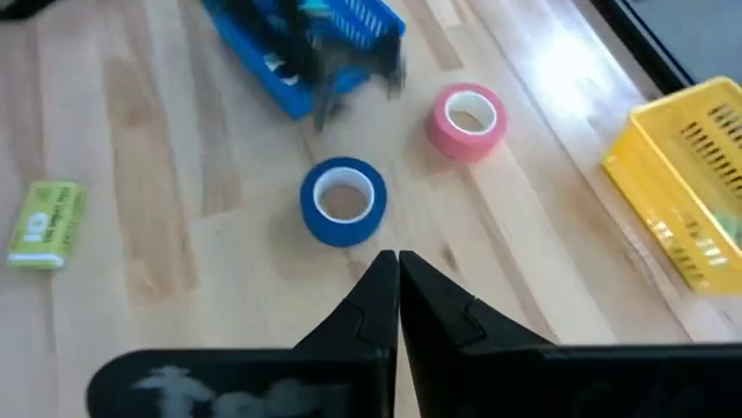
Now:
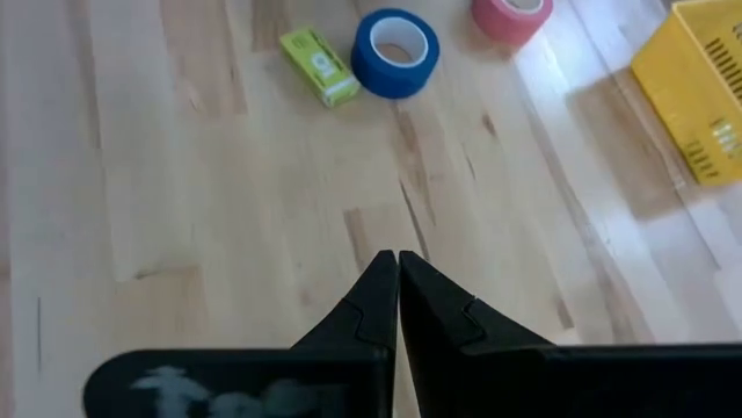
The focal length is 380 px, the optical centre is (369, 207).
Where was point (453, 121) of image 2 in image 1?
hidden
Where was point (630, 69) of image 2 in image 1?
[602, 166]
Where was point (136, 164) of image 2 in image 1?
[89, 359]
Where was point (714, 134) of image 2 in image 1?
[696, 242]
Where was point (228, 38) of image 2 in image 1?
[180, 206]
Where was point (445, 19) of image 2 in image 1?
[399, 143]
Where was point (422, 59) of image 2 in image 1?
[368, 210]
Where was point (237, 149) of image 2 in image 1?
[188, 327]
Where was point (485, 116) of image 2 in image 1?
[445, 248]
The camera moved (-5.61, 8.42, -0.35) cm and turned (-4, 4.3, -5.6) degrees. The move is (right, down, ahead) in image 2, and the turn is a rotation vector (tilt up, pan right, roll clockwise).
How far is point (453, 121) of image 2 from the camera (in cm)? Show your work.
Same point in image 1: hidden, so can't triangulate
Depth ≈ 28.1 cm
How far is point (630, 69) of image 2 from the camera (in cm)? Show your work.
Same point in image 1: (602, 166)
Lens distortion: small
Corrected for the turn = (602, 166) rotated by (4, -4.3, 5.6) degrees = (570, 162)
Disparity in y = 162 - 69 = 93 px
Pixels from centre = 162 - 207 = -45 px
Depth = (focal length · move down - pixels from centre · move ahead) / disparity = (380 · 8.42 - (-45) · (-0.35)) / 93 = (3199.6 - 15.75) / 93 = 3183.85 / 93 = 34.2 cm
